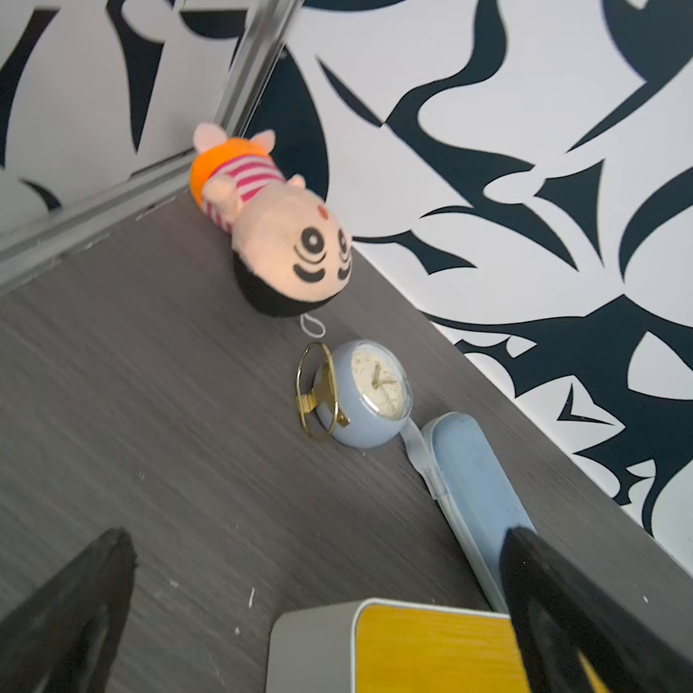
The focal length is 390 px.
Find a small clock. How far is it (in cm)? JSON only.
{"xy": [359, 398], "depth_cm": 31.1}
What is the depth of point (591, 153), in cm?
38.3
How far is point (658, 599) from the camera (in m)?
0.497
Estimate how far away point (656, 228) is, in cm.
40.1
